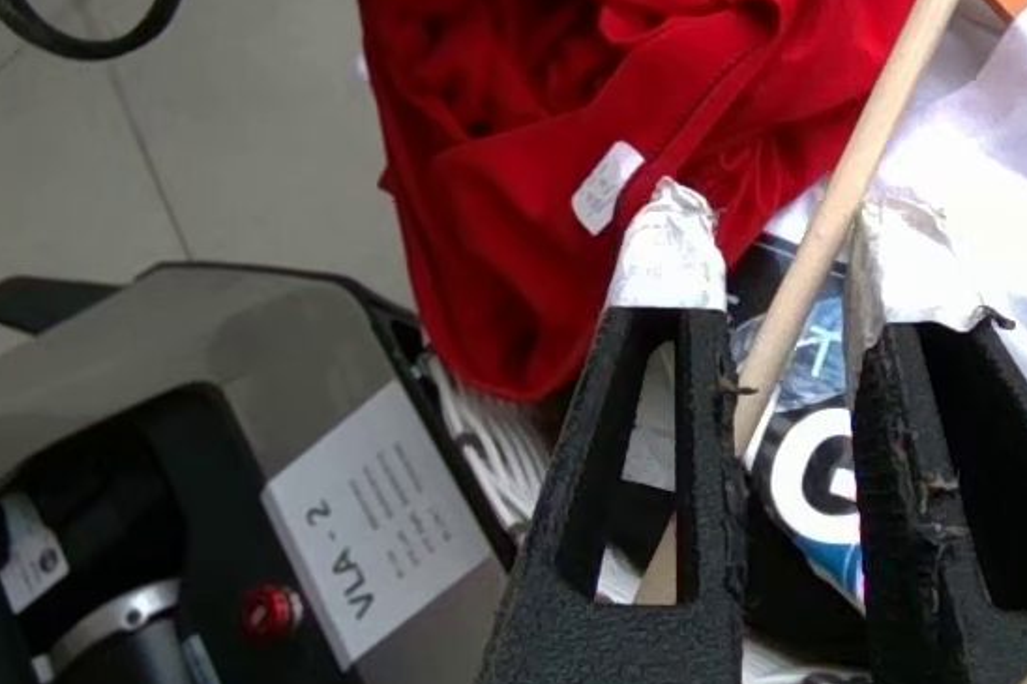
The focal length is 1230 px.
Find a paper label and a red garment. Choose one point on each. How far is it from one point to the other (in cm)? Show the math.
Paper label: at (364, 503), depth ≈ 57.6 cm
Red garment: at (698, 57), depth ≈ 39.2 cm
Gap in the image plane ≈ 23.4 cm
Depth gap = 57.6 - 39.2 = 18.4 cm
Total distance = √(gap in the image plane² + depth gap²) = √(23.4² + 18.4²) = 29.8 cm
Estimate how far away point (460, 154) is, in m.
0.425
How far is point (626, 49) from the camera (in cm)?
40.6
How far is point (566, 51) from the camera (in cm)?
42.6
